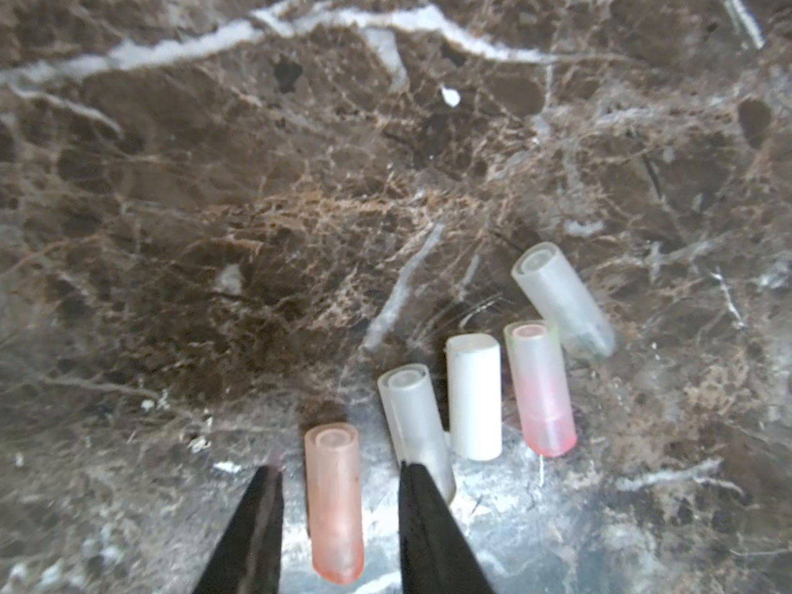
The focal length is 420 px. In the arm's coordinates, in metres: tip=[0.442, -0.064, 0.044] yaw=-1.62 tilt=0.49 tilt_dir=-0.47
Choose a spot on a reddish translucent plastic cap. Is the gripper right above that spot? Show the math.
Reddish translucent plastic cap: pixel (334, 499)
Going straight down, the gripper lands at: (327, 451)
Gap right in the picture ~ 0.002 m
Gap up in the picture ~ -0.013 m
Picture right, in the arm's axes = (cos(yaw), sin(yaw)) = (cos(-1.62), sin(-1.62)) = (-0.049, -0.999)
Picture up, in the arm's axes = (-sin(yaw), cos(yaw)) = (0.999, -0.049)
Move = gap right * picture right + gap up * picture up = 0.002 * (-0.049, -0.999) + (-0.013) * (0.999, -0.049) = (-0.013, -0.001) m
New position = tip + move = (0.442, -0.064) + (-0.013, -0.001) = (0.429, -0.065) m
Distance to move = sqrt((-0.013)**2 + (-0.001)**2) = 0.013 m
Lined up (within 0.02 m)? 0.013 < 0.02, so yes
